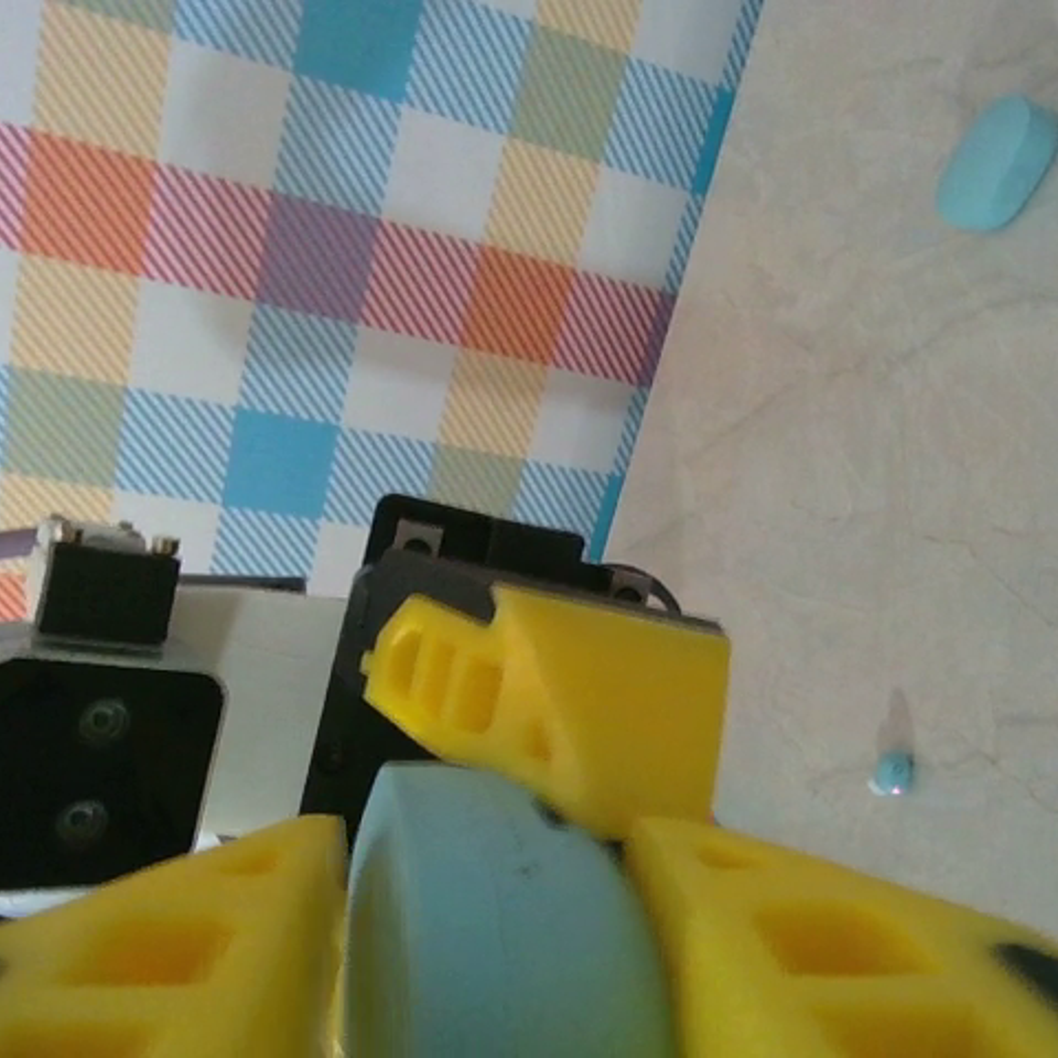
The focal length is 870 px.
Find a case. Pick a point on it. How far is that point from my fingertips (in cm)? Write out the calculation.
Where the fingertips would meet: pixel (488, 858), depth ≈ 9.3 cm
Case: pixel (999, 164), depth ≈ 40.1 cm
Ahead = object depth − fingertip depth = 40.1 − 9.3 = 30.8 cm
Right of the fingertips ≈ 24.4 cm
Down from the fingertips ≈ -20.7 cm
Total distance = √(ahead² + right² + down²) = √(30.8² + 24.4² + (-20.7)²) = 44.4 cm
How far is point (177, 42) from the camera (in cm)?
63.3
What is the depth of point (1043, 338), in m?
0.394
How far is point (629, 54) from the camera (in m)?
0.714
